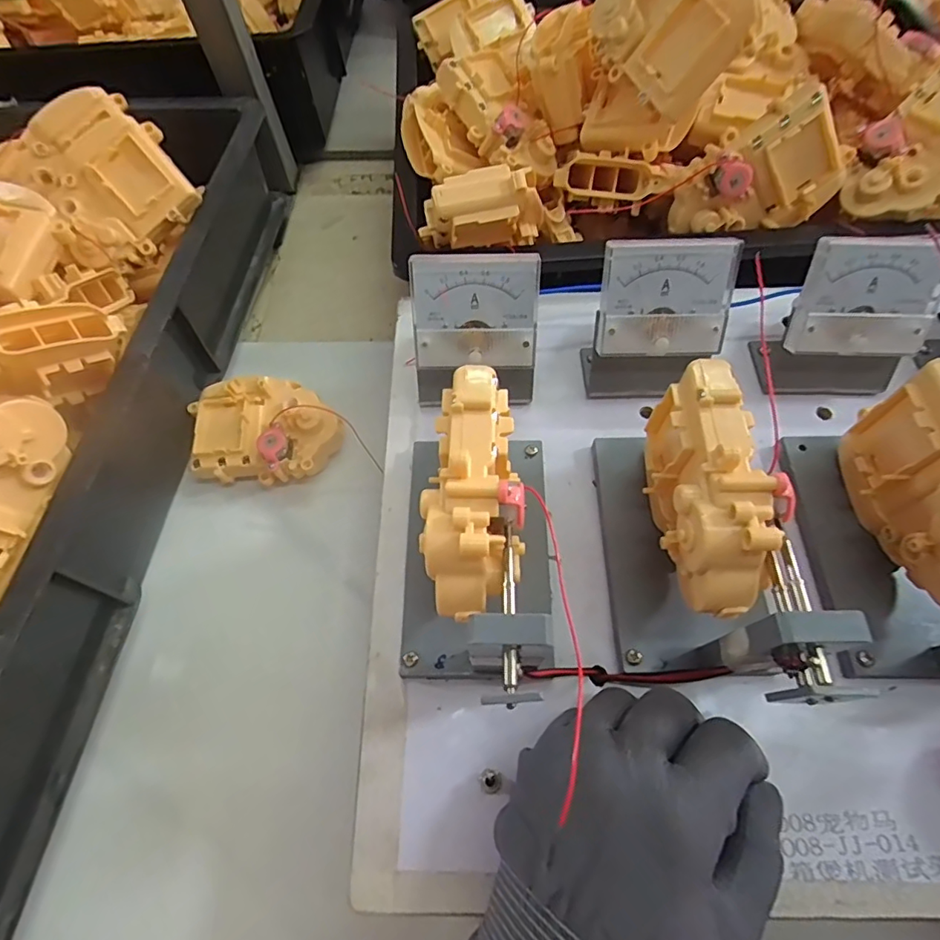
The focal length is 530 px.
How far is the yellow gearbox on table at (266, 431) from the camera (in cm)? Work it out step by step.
Opposite edges: (193, 431), (344, 431)
Real span ≈ 10.4 cm
Apparent span = 344 − 193 = 151 px
Distance = focal length × real span / apparent span = 530 × 10.4 / 151 = 36.5 cm
